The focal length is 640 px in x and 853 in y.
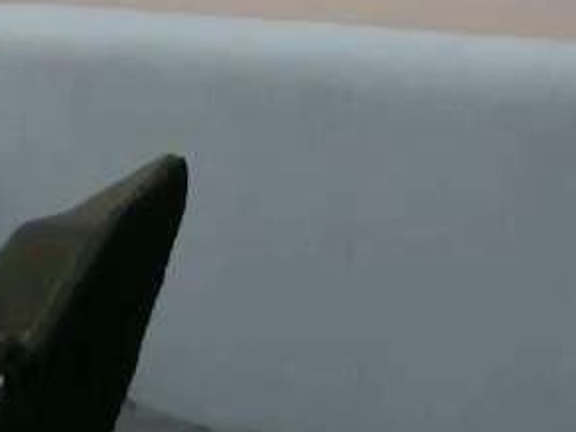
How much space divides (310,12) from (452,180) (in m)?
0.238

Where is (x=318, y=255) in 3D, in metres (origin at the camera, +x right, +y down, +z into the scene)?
(0.037, 0.033, 0.731)

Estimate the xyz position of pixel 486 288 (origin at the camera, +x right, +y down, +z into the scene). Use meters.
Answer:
(0.205, 0.057, 0.640)

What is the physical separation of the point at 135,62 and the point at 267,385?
13.37 inches

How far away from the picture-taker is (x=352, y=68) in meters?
0.681

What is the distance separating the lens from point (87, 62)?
2.804 feet

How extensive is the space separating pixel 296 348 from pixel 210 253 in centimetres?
13.8

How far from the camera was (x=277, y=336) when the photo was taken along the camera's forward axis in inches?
30.61

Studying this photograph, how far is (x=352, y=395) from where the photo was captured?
2.422 feet

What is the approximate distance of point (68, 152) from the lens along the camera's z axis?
89.7 cm

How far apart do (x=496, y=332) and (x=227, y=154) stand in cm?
34.4

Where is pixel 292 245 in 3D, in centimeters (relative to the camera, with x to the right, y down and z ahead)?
(0.8, 2.5, 74.5)

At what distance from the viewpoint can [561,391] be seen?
61.9cm

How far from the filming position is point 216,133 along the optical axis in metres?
0.776

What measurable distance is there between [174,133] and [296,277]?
0.662 feet

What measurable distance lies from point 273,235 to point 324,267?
6.9 centimetres

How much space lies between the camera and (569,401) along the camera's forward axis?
2.024 ft

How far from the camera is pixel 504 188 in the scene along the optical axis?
623 mm
